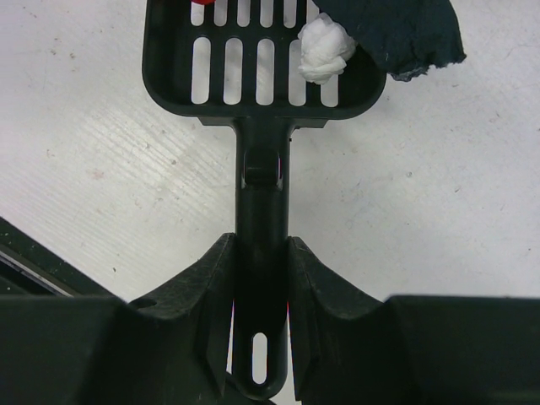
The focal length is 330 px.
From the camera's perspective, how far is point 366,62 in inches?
5.64

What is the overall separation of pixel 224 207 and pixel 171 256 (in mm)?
53

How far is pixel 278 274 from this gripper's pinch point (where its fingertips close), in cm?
2.2

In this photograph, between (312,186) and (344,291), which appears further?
(312,186)

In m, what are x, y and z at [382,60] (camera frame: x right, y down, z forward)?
(0.045, -0.055, 0.129)

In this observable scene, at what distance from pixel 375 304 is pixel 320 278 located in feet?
0.072

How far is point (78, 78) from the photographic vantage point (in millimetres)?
207

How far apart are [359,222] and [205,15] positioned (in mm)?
162

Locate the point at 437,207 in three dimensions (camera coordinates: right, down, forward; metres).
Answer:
(0.122, 0.005, 0.238)

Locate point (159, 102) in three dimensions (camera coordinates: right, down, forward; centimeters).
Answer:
(-4.3, -3.9, 13.1)

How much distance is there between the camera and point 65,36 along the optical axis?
201 millimetres

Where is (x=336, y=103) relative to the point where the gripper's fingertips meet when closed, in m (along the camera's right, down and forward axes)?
(0.035, -0.065, 0.009)

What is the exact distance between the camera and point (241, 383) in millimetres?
127

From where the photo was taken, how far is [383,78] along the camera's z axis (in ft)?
0.435

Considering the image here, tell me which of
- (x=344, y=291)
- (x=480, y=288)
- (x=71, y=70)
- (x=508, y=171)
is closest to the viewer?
(x=344, y=291)

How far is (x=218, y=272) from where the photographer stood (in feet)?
0.325

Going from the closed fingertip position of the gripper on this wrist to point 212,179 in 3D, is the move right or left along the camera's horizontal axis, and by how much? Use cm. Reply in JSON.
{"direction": "left", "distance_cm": 3.5}

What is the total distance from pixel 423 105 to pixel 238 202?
0.520 feet

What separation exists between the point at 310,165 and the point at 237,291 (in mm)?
120

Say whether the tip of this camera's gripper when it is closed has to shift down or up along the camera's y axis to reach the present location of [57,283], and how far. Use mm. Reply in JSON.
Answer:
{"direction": "down", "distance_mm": 42}

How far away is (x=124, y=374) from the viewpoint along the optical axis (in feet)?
0.132

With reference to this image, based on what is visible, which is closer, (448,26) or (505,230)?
(448,26)

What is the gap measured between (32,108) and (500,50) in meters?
0.304

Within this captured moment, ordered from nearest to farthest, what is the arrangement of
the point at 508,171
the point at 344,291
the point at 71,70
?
1. the point at 344,291
2. the point at 71,70
3. the point at 508,171

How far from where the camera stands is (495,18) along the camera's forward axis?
209 mm

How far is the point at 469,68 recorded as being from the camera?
0.707ft

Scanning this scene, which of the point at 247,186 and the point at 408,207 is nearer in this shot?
the point at 247,186
